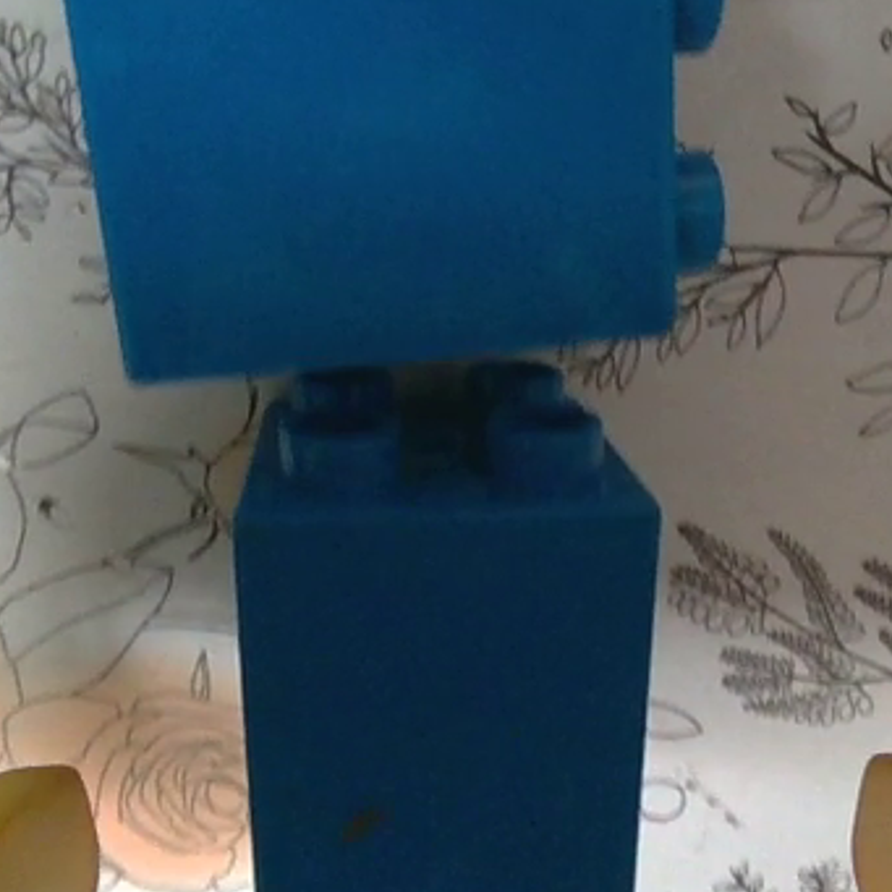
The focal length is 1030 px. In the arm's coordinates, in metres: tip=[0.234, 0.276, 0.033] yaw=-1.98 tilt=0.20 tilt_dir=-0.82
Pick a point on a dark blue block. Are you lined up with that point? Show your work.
Dark blue block: pixel (446, 712)
Where the gripper would land: (478, 812)
Error right in the image: about -0.003 m
Error up in the image: about 0.016 m
Image right, in the arm's axes = (cos(yaw), sin(yaw)) = (cos(-1.98), sin(-1.98)) = (-0.398, -0.917)
Image up, in the arm's axes = (-sin(yaw), cos(yaw)) = (0.917, -0.398)
Move = error right * image right + error up * image up = -0.003 * (-0.398, -0.917) + 0.016 * (0.917, -0.398) = (0.016, -0.004) m
Target = tip + move = (0.234, 0.276) + (0.016, -0.004) = (0.250, 0.272) m
Length of the move = sqrt(0.016^2 + (-0.004)^2) = 0.016 m
Lined up (within 0.02 m)? 0.016 < 0.02, so yes
